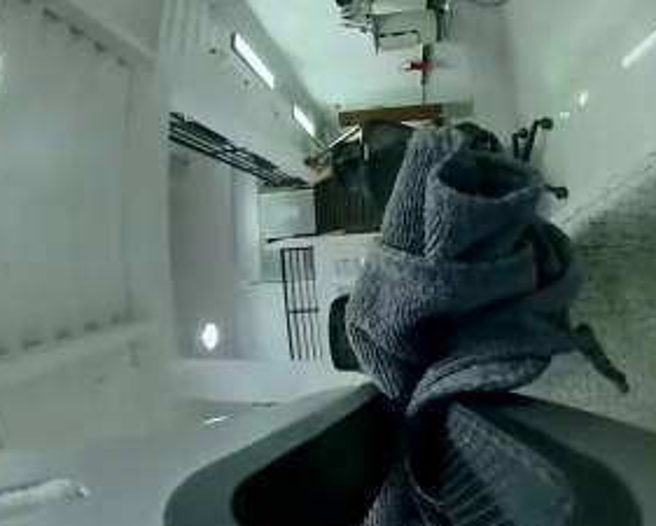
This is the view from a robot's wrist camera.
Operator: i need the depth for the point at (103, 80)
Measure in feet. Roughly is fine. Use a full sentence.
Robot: The camera sees the point at (103, 80) at a depth of 7 feet.
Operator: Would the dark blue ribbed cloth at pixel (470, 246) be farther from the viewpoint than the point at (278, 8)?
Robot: No
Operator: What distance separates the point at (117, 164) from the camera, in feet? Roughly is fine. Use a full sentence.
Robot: The range from the camera to the point at (117, 164) is 8 feet.
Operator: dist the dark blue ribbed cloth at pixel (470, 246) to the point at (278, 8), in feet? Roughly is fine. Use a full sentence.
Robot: The segment joining the dark blue ribbed cloth at pixel (470, 246) and the point at (278, 8) has a length of 14 feet.
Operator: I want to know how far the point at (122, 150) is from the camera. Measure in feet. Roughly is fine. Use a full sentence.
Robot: Relative to the camera, the point at (122, 150) sits at a depth of 8 feet.
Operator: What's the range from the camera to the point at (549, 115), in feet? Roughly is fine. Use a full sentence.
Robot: Along the camera's viewing axis, the point at (549, 115) is 5 feet out.
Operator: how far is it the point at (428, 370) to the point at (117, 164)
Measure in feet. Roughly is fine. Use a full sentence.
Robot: The straight-line distance between the point at (428, 370) and the point at (117, 164) is 10 feet.
